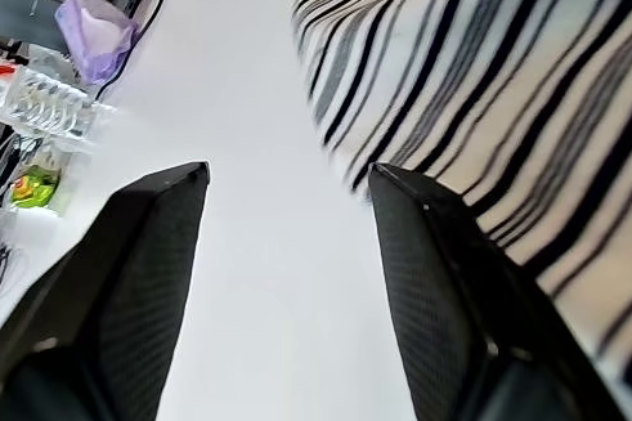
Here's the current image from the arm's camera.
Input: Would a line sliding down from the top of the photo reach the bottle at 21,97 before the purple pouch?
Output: no
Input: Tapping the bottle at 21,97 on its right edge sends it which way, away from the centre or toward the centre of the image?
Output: away from the centre
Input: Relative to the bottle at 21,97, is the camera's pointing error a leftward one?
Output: no
